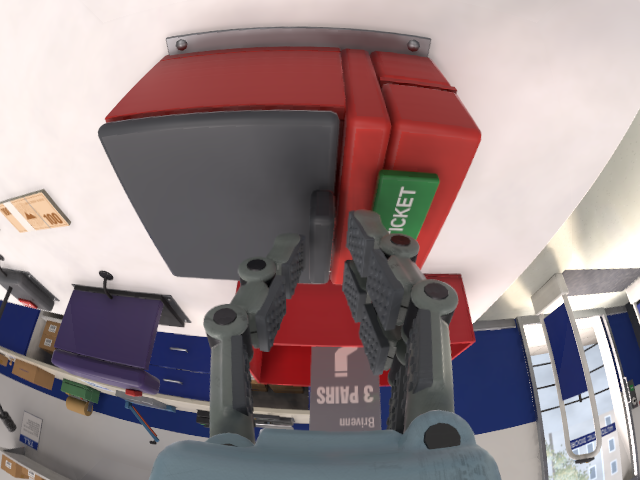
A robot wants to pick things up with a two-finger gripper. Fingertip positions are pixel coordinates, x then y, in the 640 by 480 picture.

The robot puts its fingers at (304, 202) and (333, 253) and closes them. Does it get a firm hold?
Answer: No

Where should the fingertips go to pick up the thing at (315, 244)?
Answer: [[289, 230], [351, 231]]

